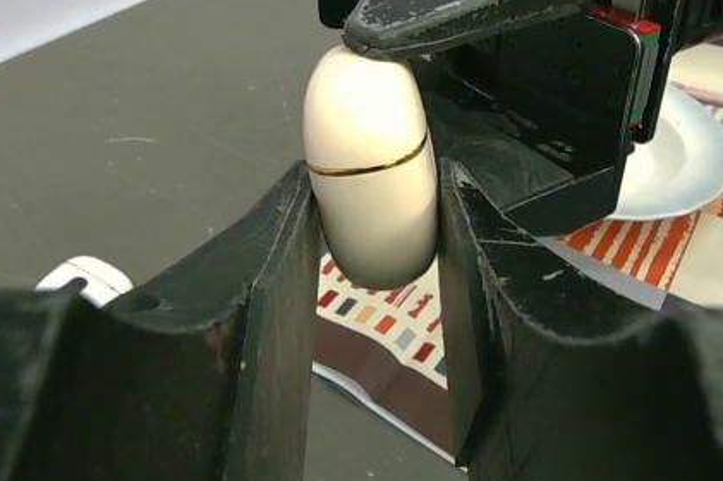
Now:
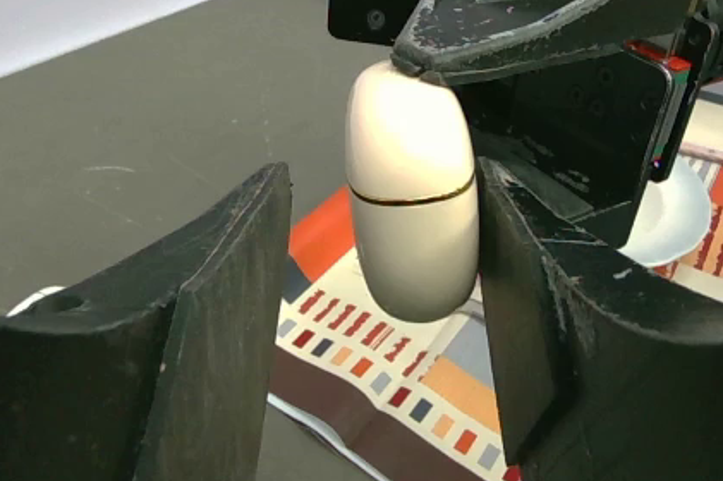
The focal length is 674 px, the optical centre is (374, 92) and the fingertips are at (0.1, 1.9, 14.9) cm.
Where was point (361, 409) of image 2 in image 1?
[386, 365]
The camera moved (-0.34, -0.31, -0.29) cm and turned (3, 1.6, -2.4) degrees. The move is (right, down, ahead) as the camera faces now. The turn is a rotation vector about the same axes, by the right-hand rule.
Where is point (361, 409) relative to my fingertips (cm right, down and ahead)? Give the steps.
Match in image 1: (386, 365)
Lens distortion: small
With the camera's turn undone = (386, 365) rotated by (-3, -1.6, 2.4) degrees = (355, 407)
Shift in x = 355 - 361 = -6 px, too small to triangulate
Estimated depth ~ 36.3 cm
Right of the camera ~ -0.7 cm
Down from the camera ~ 17.3 cm
From the fingertips = (right, down, depth) - fingertips = (-0.7, 17.3, 36.3) - (0.1, 1.9, 14.9) = (-0.8, 15.4, 21.4) cm
Is that point where the fingertips would close? no
